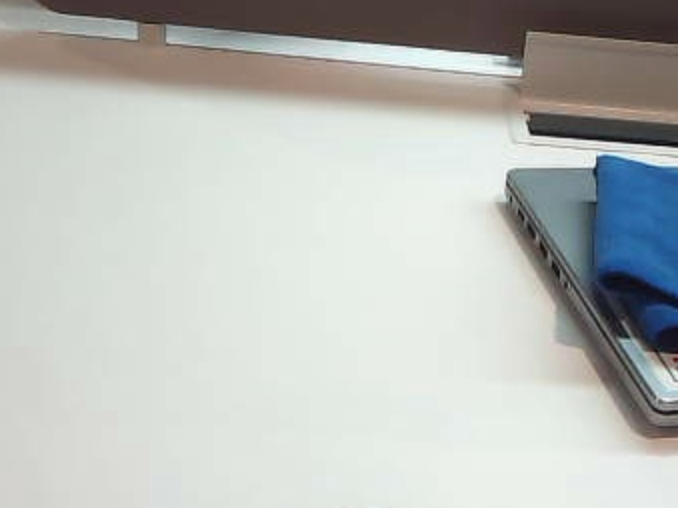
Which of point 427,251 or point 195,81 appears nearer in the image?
point 427,251

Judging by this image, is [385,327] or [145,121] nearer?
[385,327]

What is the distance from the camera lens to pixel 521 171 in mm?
564

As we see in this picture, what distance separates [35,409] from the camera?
1.266 feet

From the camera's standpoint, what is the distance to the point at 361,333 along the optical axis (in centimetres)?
43.5

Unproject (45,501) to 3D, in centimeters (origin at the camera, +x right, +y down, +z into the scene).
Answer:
(-10.1, 8.5, 34.1)

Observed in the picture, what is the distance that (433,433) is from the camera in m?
0.374

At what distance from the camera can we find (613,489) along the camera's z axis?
0.347m

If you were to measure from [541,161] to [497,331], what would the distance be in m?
0.232

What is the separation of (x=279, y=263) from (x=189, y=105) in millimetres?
251

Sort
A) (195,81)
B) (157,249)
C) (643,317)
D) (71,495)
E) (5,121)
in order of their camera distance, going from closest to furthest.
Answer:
(71,495), (643,317), (157,249), (5,121), (195,81)

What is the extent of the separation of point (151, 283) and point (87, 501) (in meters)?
0.149

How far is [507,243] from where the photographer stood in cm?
52.1

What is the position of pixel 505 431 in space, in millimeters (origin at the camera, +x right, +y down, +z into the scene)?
(69, 73, 376)

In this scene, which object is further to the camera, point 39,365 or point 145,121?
point 145,121

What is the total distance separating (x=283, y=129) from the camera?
666 mm

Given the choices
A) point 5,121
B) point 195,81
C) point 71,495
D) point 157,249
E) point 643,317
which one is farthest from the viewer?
point 195,81

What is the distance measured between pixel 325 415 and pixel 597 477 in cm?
11.2

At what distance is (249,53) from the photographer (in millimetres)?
832

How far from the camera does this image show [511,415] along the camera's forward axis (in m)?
0.384

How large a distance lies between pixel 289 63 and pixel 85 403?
480 mm

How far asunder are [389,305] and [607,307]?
0.108 m

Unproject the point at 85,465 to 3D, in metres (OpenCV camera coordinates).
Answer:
(-0.092, 0.077, 0.358)
